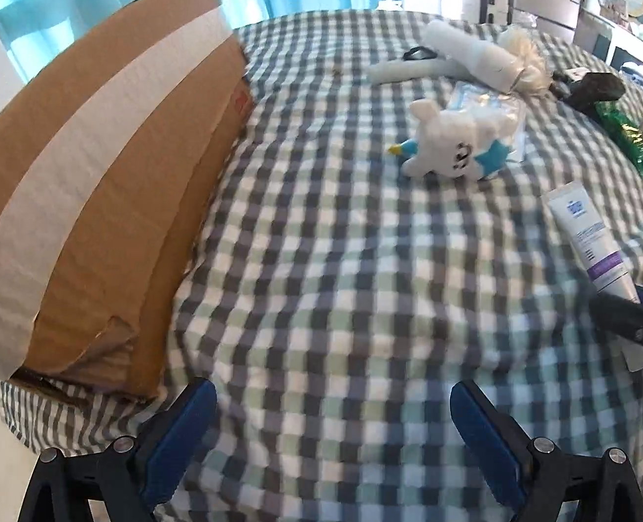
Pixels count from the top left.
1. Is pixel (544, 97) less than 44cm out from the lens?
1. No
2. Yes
2. Yes
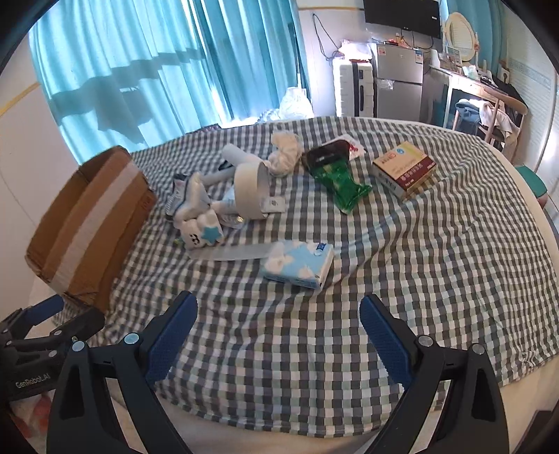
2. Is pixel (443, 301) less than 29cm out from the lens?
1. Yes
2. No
1. Yes
